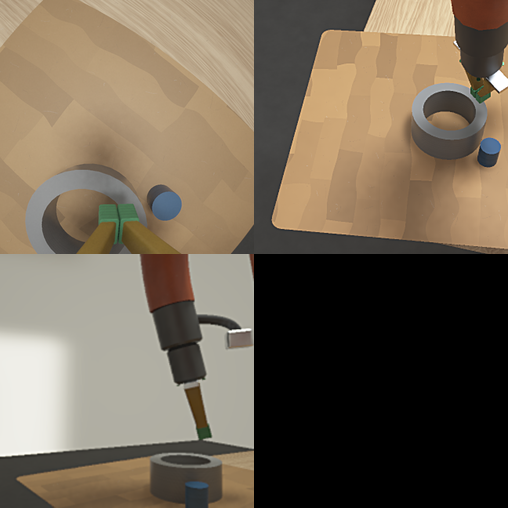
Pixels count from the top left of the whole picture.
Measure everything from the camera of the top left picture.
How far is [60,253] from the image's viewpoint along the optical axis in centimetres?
15.6

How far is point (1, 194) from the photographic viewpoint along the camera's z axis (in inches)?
7.76

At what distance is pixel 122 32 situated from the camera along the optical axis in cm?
22.0

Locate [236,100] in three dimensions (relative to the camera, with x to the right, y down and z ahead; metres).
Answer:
(0.135, -0.031, 0.223)

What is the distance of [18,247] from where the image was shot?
19.3 centimetres

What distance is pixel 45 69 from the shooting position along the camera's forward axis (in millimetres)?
211

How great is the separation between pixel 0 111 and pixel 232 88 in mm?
278

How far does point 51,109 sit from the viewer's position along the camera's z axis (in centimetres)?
20.8

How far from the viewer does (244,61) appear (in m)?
0.229

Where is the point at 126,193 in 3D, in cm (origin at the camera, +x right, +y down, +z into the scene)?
(0.1, 5.4, 16.0)

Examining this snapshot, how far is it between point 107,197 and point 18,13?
10.19 inches

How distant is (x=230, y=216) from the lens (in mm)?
213

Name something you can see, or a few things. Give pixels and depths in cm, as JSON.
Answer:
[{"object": "cylinder", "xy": [164, 202], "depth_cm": 17.7}]
